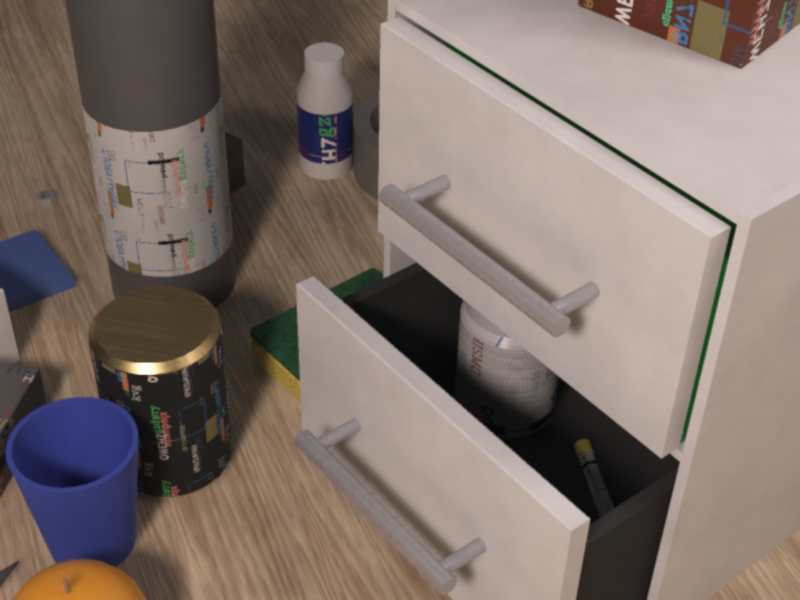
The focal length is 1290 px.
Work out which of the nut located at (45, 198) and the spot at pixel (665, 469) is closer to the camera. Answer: Looking at the nut located at (45, 198) and the spot at pixel (665, 469), what sits nearer the lens is the spot at pixel (665, 469).
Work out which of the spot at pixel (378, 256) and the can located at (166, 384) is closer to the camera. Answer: Looking at the spot at pixel (378, 256) and the can located at (166, 384), what sits nearer the lens is the can located at (166, 384).
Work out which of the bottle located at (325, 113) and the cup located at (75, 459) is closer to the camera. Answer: Looking at the bottle located at (325, 113) and the cup located at (75, 459), what sits nearer the lens is the cup.
